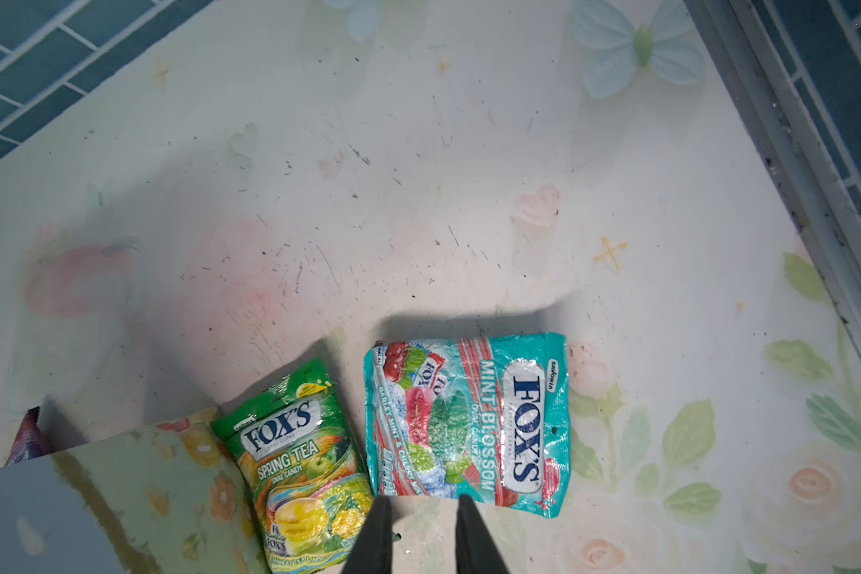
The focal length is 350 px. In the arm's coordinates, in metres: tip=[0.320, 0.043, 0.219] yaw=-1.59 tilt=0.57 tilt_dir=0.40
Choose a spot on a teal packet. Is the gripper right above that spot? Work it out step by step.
Teal packet: at (466, 401)
Going straight down, the gripper lands at: (472, 399)
Offset right in the picture ≈ -0.005 m
Offset up in the picture ≈ -0.002 m
Picture right, in the arm's axes = (cos(yaw), sin(yaw)) = (cos(-1.59), sin(-1.59)) = (-0.019, -1.000)
Picture up, in the arm's axes = (-sin(yaw), cos(yaw)) = (1.000, -0.019)
Move = offset right × picture right + offset up × picture up = -0.005 × (-0.019, -1.000) + (-0.002) × (1.000, -0.019) = (-0.002, 0.005) m
New position = tip + move = (0.320, 0.043) + (-0.002, 0.005) = (0.318, 0.048) m
Distance to move = √((-0.002)² + 0.005²) = 0.005 m
Lined up (within 0.02 m)? 0.005 < 0.02, so yes
